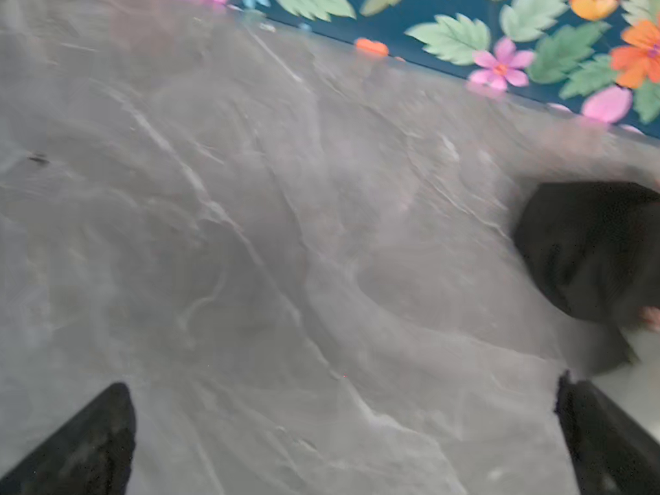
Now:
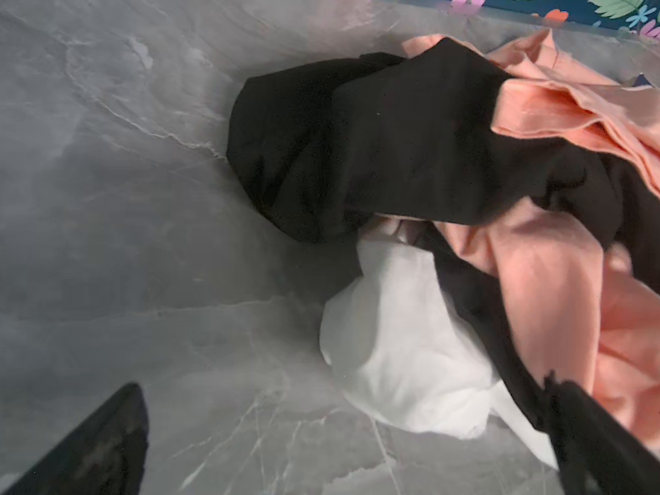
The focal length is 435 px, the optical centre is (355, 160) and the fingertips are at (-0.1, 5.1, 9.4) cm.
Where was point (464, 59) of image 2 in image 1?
out of view
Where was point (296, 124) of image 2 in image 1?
[587, 226]
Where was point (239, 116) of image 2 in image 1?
[535, 210]
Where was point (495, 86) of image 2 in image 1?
out of view
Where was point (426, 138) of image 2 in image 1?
out of view
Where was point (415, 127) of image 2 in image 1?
out of view
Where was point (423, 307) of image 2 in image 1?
out of view
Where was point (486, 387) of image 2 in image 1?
out of view
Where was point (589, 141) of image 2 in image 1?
out of view
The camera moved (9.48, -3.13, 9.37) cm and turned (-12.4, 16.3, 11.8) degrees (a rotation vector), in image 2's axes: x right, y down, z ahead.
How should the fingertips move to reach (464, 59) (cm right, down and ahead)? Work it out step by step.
Same point in image 1: out of view, so can't triangulate
Estimated depth ≈ 22.2 cm
Right of the camera ≈ 5.6 cm
Down from the camera ≈ -4.8 cm
Offset = (right, down, depth) - fingertips = (5.6, -4.8, 22.2) - (-0.1, 5.1, 9.4) = (5.7, -9.9, 12.8) cm
Between the fingers? no
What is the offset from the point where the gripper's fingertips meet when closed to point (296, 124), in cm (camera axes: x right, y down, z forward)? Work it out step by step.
Same point in image 1: (587, 226)
Lens distortion: small
Without the rotation = (587, 226) rotated by (12.4, -16.3, -11.8) degrees = (445, 98)
Parallax in x = 445 - 296 = 149 px
Pixels from centre = 445 - 355 = 90 px
Depth = (focal length * move right - pixels from centre * move ahead) / parallax = (435 * 9.48 - 90 * 9.37) / 149 = (4123.8 - 843.3) / 149 = 3280.5 / 149 = 22.0 cm
Right of the camera = (x - centre x) * depth / focal length = (296 - 355) * 22.0 / 435 = -3.0 cm
Down from the camera = (y - centre y) * depth / focal length = (124 - 160) * 22.0 / 435 = -1.8 cm
Offset = (right, down, depth) - fingertips = (-3.0, -1.8, 22.0) - (-0.1, 5.1, 9.4) = (-2.9, -6.9, 12.6) cm
Between the fingers? no
